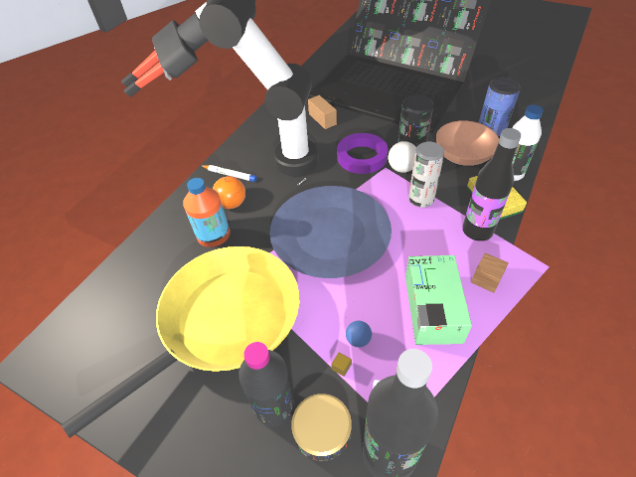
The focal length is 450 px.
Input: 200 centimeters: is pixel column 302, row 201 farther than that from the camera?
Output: no
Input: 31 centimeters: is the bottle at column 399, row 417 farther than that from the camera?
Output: yes
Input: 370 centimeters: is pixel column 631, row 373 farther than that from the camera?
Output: no
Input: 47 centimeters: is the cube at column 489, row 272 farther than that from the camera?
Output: yes
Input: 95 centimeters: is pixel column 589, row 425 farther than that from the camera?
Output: yes
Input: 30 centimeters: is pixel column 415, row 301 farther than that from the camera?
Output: yes
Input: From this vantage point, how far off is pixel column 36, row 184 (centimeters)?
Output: 221.1
